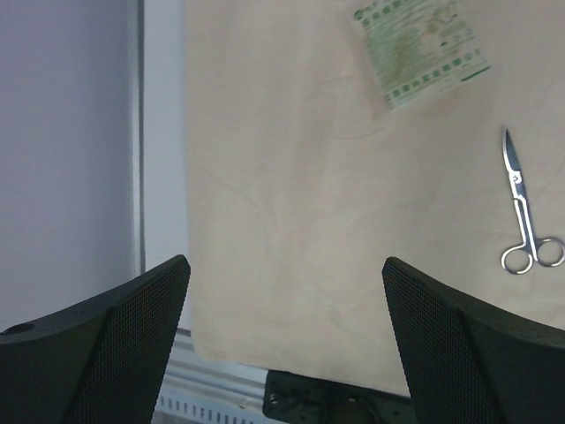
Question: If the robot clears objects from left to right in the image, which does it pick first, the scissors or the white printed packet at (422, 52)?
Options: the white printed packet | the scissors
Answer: the white printed packet

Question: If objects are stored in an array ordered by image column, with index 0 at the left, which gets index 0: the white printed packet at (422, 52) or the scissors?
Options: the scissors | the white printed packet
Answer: the white printed packet

